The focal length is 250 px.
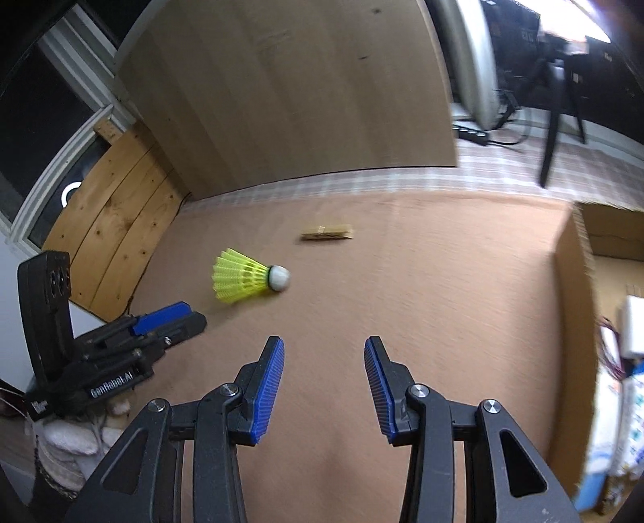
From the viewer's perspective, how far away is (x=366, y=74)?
0.674 ft

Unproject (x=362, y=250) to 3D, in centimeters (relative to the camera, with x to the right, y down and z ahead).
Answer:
(4.0, -3.0, 25.3)

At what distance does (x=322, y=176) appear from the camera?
351 millimetres

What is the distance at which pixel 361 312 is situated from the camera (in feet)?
0.722

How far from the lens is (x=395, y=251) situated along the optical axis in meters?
0.234

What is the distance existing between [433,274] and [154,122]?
1.907 feet

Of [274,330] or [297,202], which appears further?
[297,202]

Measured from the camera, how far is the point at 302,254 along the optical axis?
11.22 inches

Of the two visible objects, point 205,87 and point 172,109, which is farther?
point 172,109

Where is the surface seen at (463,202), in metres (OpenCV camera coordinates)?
(0.150, -0.082, 0.226)

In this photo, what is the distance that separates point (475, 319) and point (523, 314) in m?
0.045

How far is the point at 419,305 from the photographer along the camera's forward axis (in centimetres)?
20.0

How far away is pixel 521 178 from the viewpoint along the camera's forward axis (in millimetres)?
206

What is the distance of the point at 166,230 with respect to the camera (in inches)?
21.21

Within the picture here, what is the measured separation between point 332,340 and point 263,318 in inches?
3.46

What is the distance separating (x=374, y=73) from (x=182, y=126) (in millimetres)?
362

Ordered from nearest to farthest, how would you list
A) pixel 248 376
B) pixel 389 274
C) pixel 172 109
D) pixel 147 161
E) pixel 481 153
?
1. pixel 248 376
2. pixel 389 274
3. pixel 481 153
4. pixel 172 109
5. pixel 147 161
